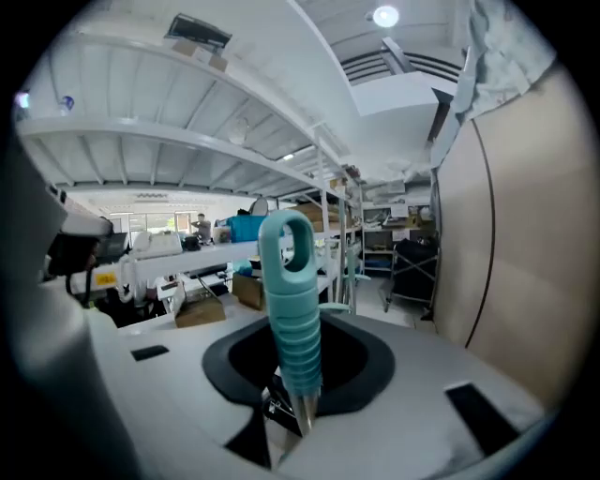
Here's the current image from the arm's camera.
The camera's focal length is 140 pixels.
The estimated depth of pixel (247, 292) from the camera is 0.8m.
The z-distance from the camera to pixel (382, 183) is 2.2m.
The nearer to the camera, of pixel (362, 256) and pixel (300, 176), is pixel (300, 176).
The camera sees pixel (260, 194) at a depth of 1.3m.
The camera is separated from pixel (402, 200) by 2.2m.
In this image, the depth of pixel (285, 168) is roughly 0.8m.
